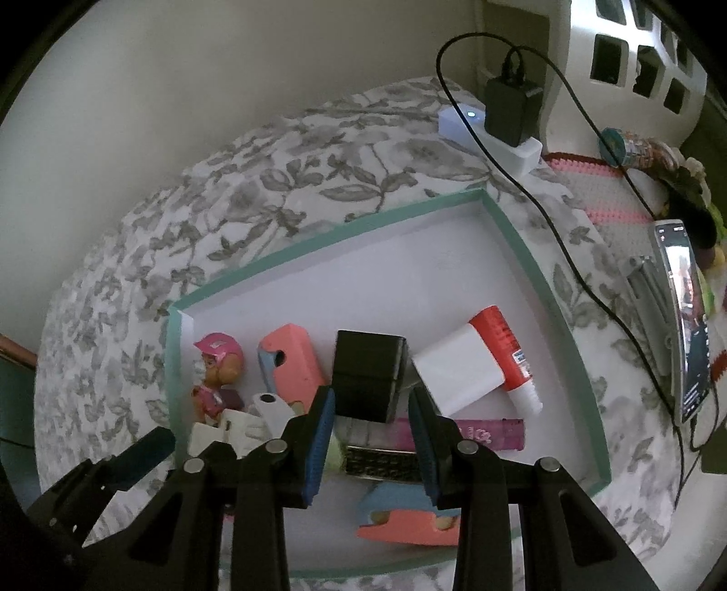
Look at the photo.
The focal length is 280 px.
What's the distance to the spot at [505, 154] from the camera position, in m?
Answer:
0.216 metres
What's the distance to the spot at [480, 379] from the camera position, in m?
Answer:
0.145 metres
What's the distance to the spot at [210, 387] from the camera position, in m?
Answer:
0.182 metres
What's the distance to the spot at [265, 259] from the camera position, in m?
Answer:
0.211 metres
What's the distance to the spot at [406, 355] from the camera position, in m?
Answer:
0.172 metres
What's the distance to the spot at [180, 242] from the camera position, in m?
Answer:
0.293 metres
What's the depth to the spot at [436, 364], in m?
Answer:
0.153 metres
